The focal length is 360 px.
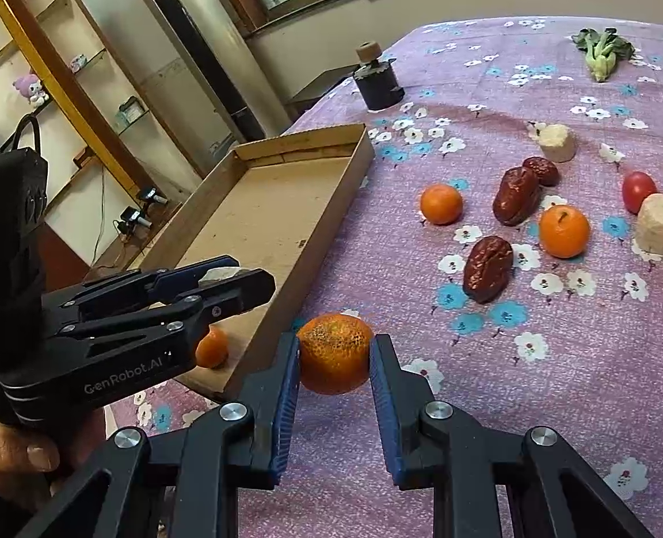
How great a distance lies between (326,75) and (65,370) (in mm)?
1892

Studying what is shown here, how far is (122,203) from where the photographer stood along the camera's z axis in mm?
1886

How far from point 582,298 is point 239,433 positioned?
20.3 centimetres

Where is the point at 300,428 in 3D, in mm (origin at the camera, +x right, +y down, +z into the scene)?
(-19, 100, 205)

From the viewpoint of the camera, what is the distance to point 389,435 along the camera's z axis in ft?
0.265

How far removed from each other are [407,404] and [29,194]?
0.539 ft

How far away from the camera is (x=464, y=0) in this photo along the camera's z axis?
3.311 feet

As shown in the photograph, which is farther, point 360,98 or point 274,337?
point 360,98

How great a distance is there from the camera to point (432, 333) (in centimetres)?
21.3

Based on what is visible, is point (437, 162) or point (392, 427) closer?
point (392, 427)

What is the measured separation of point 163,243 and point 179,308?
0.274 m

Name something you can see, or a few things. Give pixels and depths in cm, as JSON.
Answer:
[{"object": "orange mandarin", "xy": [336, 361], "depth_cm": 12.2}, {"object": "tray", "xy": [266, 214], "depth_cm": 38.1}]

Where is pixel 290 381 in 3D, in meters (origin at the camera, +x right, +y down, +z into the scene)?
(-0.012, 0.033, 0.101)

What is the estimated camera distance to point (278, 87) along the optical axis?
2.076m

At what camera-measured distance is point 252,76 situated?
5.888 ft

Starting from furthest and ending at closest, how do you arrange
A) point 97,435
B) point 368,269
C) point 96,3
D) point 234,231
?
point 96,3
point 234,231
point 368,269
point 97,435

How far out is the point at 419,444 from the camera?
0.244 ft

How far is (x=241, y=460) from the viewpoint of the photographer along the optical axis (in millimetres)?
70
